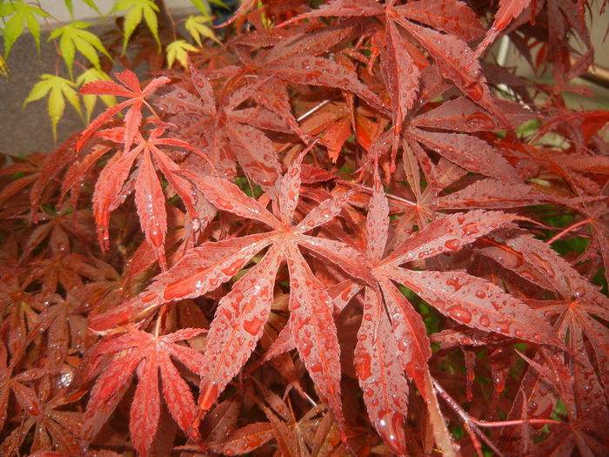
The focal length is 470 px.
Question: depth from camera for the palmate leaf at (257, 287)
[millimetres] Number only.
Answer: 134

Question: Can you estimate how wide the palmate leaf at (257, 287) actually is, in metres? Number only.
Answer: 0.084

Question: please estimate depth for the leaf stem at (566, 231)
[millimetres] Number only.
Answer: 158

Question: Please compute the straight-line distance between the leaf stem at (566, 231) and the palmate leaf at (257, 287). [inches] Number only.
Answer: 4.2

